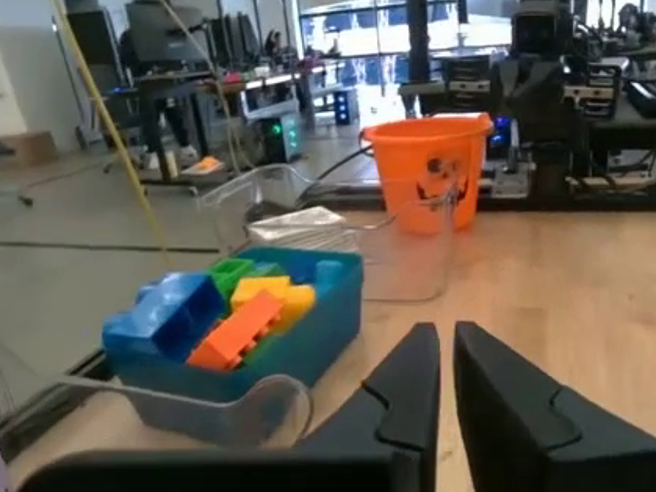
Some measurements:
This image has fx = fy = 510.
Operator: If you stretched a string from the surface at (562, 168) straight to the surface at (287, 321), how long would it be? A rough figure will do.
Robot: 491 mm.
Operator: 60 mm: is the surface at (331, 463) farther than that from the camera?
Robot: No.
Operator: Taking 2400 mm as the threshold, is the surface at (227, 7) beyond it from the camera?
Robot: Yes.
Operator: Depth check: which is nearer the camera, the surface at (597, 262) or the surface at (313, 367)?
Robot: The surface at (313, 367).
